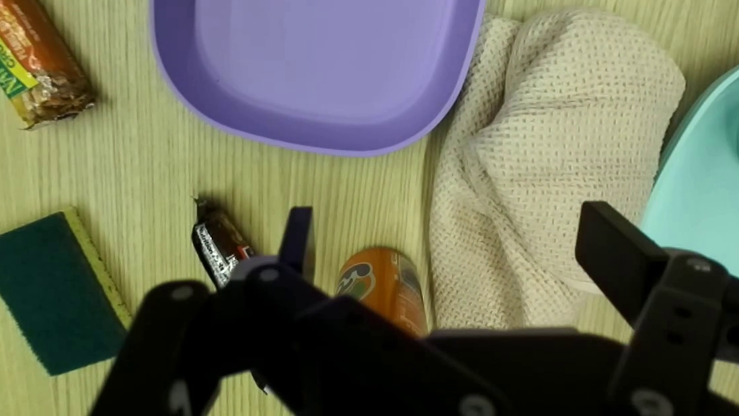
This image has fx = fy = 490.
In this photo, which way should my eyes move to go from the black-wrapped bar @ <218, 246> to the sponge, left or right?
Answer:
Left.
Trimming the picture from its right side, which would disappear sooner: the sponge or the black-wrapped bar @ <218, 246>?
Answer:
The black-wrapped bar.
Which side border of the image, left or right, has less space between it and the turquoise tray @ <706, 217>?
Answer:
Right.
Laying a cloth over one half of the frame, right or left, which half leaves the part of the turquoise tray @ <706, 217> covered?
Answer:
Right.
